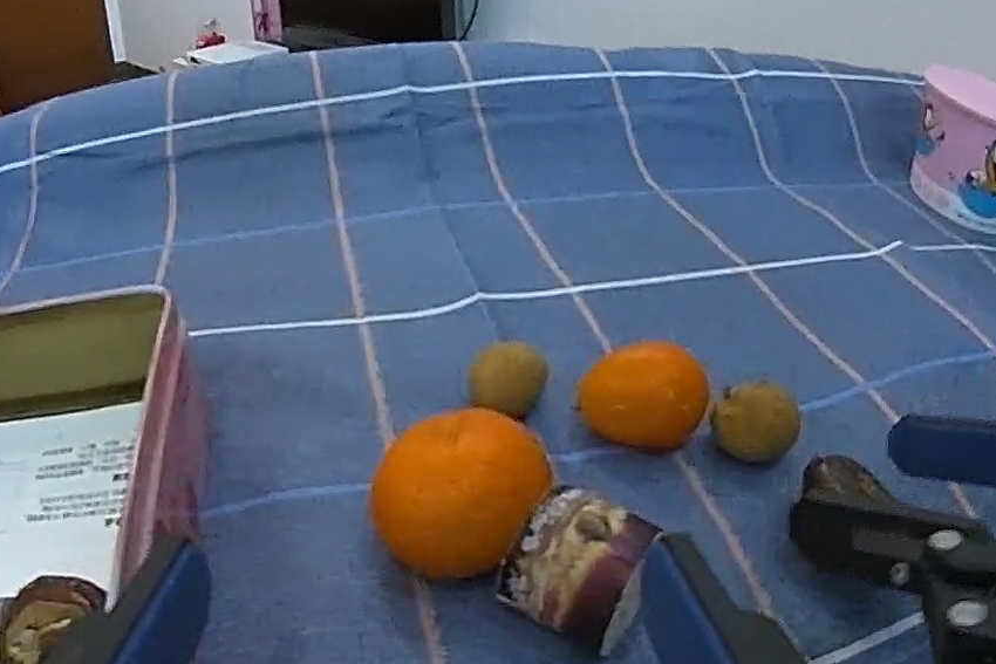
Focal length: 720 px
Before I do anything, I need to know how wide the orange seen at (x=457, y=486) is. In metres, please.
0.038 m
How far does the pink cartoon cup lie from the point of view of this shot? In metres, please.
0.317 m
Report the depth value at the orange seen at (x=457, y=486). In metres, please.
0.165 m
